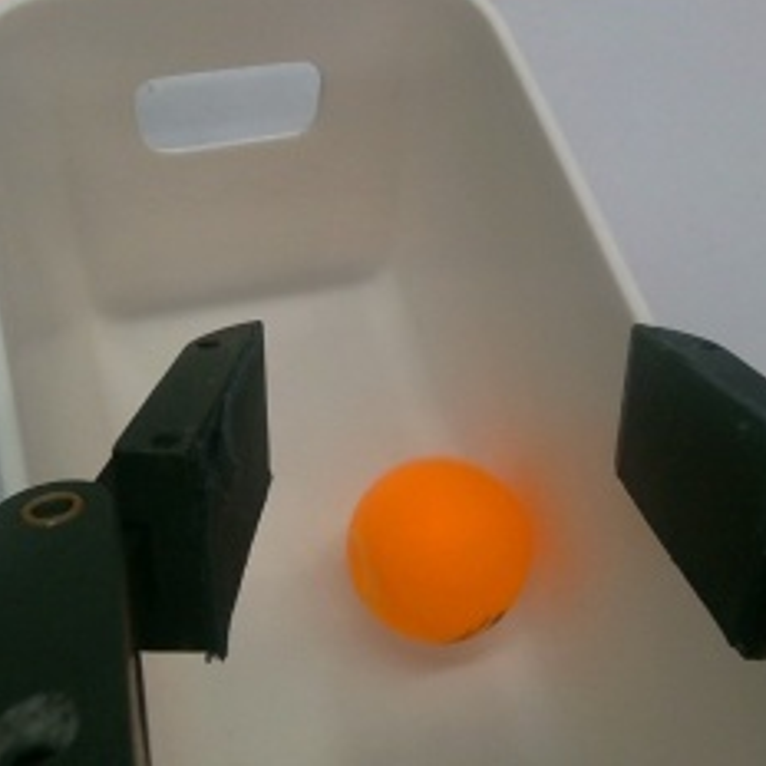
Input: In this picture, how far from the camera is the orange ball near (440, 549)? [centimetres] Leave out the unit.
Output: 16.2
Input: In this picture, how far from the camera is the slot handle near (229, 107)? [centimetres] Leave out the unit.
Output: 25.0
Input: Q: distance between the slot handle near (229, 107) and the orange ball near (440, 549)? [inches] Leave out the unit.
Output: 6.8
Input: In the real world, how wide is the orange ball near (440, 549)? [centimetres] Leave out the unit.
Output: 4.5
